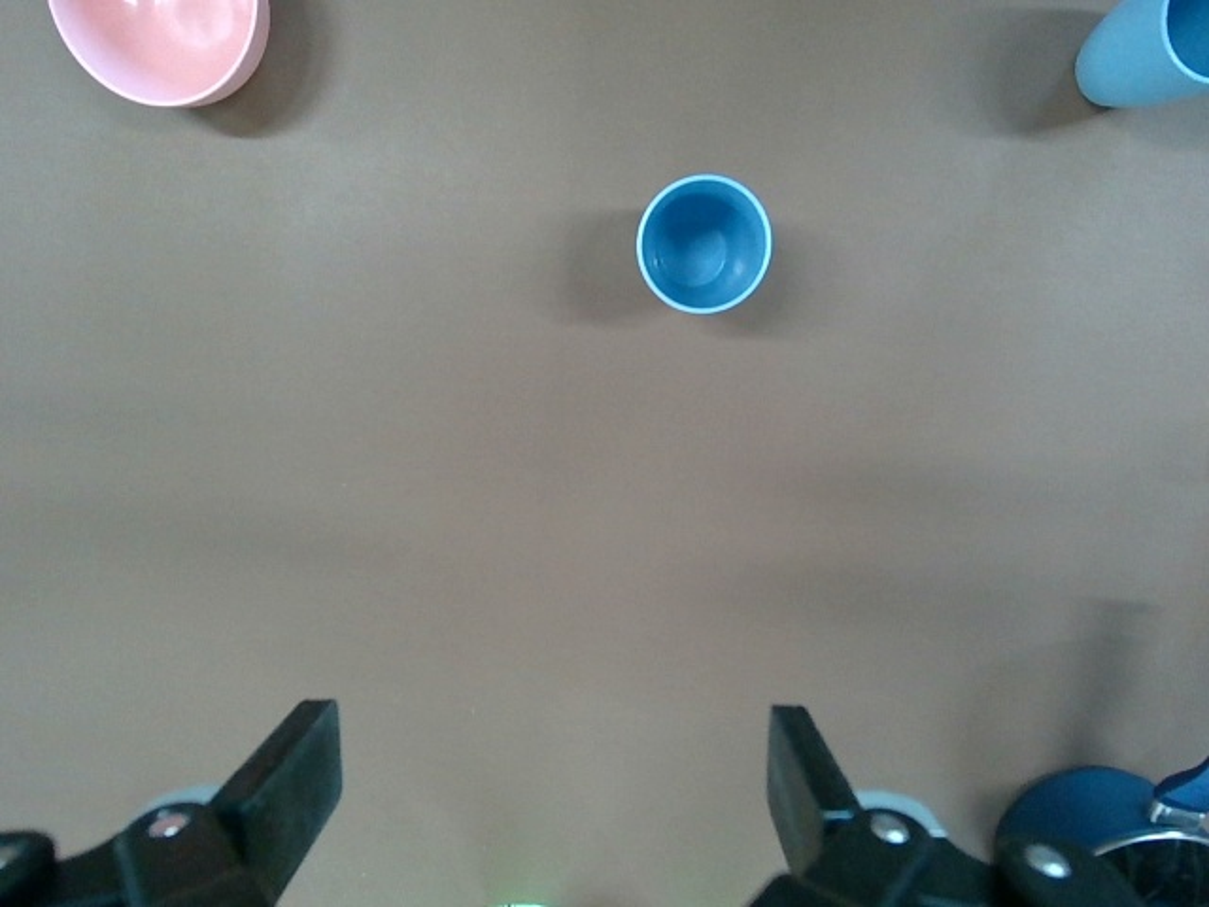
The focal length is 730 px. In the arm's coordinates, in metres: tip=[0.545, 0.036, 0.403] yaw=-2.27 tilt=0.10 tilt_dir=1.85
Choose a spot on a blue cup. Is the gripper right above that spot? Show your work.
Blue cup: at (703, 231)
Spot straight below the gripper: (620, 427)
Offset right in the picture: about 0.061 m
Offset up in the picture: about 0.144 m
Picture right, in the arm's axes = (cos(yaw), sin(yaw)) = (cos(-2.27), sin(-2.27)) = (-0.644, -0.765)
Picture up, in the arm's axes = (-sin(yaw), cos(yaw)) = (0.765, -0.644)
Move = offset right * picture right + offset up * picture up = 0.061 * (-0.644, -0.765) + 0.144 * (0.765, -0.644) = (0.071, -0.139) m
Target = tip + move = (0.545, 0.036) + (0.071, -0.139) = (0.616, -0.103) m
Distance to move = sqrt(0.071^2 + (-0.139)^2) = 0.156 m
Lined up (within 0.02 m)? 0.156 >= 0.02, so no
